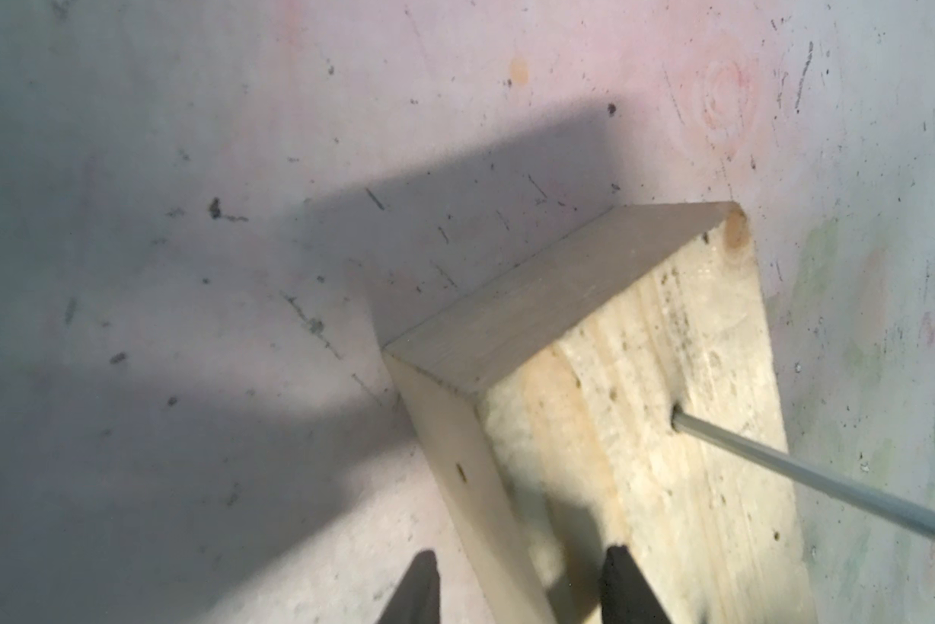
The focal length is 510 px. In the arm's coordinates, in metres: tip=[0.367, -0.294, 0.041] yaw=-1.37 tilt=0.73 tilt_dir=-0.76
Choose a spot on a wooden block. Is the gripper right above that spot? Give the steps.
Wooden block: at (542, 379)
Going straight down, the gripper lands at: (518, 558)
Error right in the picture ≈ -0.002 m
Error up in the picture ≈ 0.034 m
Picture right, in the arm's axes = (cos(yaw), sin(yaw)) = (cos(-1.37), sin(-1.37)) = (0.199, -0.980)
Picture up, in the arm's axes = (-sin(yaw), cos(yaw)) = (0.980, 0.199)
Move = error right × picture right + error up × picture up = -0.002 × (0.199, -0.980) + 0.034 × (0.980, 0.199) = (0.033, 0.009) m
New position = tip + move = (0.367, -0.294) + (0.033, 0.009) = (0.400, -0.285) m
Length of the move = √(0.033² + 0.009²) = 0.034 m
Lined up (within 0.02 m)? 0.034 ≥ 0.02, so no
